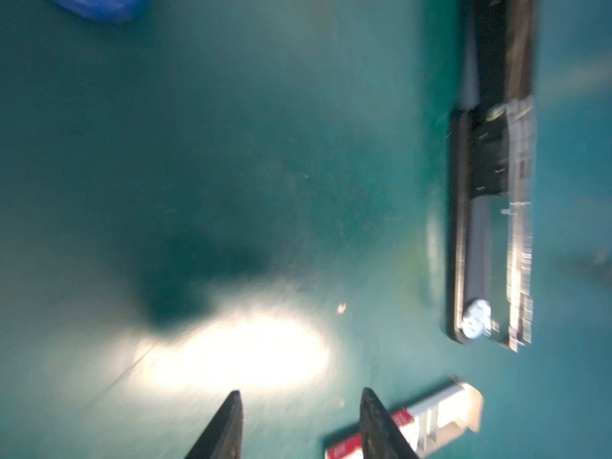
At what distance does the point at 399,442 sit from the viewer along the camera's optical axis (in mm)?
64

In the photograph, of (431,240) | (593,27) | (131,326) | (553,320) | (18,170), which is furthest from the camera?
(553,320)

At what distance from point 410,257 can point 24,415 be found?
0.665 feet

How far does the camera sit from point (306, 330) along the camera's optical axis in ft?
0.474

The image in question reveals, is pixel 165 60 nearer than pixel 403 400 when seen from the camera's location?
Yes

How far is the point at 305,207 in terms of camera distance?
0.438ft

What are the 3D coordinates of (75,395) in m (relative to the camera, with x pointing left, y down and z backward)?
(0.099, 0.066, -0.104)

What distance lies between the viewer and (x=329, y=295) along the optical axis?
147mm

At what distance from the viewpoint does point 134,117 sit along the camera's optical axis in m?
0.100

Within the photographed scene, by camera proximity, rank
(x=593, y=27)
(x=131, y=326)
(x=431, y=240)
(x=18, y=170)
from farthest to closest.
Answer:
(x=593, y=27) > (x=431, y=240) > (x=131, y=326) > (x=18, y=170)

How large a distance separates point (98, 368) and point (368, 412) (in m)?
0.113

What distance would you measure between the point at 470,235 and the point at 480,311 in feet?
0.202

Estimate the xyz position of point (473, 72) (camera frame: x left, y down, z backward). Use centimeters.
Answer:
(-10.1, -8.7, -16.2)

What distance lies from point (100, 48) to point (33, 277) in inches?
3.23

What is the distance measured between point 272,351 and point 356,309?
0.182 feet

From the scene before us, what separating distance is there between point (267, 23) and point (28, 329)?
0.492 ft

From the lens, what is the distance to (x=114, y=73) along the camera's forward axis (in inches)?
3.79

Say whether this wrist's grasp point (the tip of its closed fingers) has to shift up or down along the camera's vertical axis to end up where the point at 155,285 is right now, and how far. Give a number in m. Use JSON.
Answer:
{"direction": "up", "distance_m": 0.033}

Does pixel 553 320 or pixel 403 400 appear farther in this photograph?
pixel 553 320

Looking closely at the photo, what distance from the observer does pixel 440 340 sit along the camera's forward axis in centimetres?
19.2

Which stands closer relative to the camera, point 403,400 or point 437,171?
point 437,171

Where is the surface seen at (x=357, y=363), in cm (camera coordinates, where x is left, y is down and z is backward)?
(-3.4, 8.2, -16.3)

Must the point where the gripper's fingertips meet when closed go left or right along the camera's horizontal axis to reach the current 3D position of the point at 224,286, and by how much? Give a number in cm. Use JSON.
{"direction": "left", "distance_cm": 3.7}

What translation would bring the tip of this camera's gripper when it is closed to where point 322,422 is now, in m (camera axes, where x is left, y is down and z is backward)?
(-0.013, 0.060, -0.068)

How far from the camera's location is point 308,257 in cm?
13.8

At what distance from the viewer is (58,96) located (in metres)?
0.091

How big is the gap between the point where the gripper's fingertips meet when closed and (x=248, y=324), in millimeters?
49
